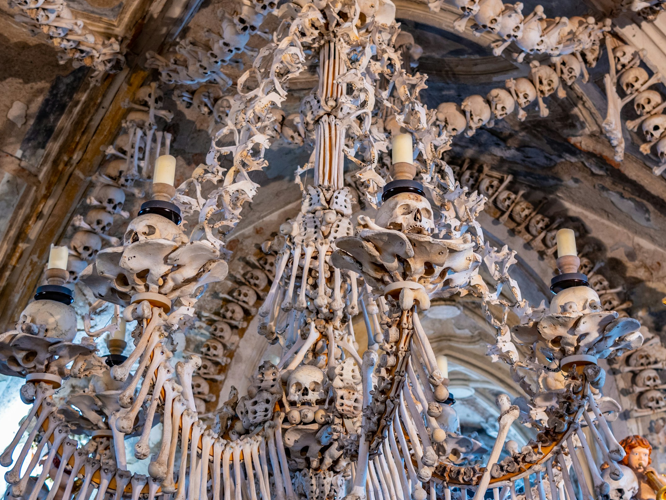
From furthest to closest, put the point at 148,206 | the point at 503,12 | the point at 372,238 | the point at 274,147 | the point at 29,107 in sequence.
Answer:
the point at 274,147, the point at 29,107, the point at 503,12, the point at 148,206, the point at 372,238

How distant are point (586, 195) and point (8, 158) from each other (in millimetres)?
3055

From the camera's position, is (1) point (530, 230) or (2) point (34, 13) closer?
(2) point (34, 13)

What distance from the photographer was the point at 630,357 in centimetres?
510

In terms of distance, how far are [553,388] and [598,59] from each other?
252cm

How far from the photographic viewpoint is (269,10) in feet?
11.3

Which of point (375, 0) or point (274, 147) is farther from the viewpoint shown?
point (274, 147)

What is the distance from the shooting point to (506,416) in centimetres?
233

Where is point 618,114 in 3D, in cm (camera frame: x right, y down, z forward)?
(129, -61, 428)

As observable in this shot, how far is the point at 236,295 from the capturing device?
5708mm

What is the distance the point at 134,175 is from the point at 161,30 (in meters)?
0.69

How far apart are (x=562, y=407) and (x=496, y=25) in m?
1.80

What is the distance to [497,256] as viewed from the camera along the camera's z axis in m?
2.78

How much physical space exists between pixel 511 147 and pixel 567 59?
113cm

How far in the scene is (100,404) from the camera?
2.31 meters

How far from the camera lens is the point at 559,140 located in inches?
199

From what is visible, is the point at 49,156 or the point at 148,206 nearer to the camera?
the point at 148,206

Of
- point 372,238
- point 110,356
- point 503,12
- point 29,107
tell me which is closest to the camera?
point 372,238

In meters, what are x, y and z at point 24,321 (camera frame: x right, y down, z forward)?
(-0.73, 0.17, 2.29)

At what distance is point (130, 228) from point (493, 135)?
342 centimetres

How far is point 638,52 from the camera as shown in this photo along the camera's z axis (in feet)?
13.9

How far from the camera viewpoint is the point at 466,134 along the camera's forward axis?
14.2ft

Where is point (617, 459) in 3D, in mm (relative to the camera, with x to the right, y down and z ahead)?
(660, 487, 2194)
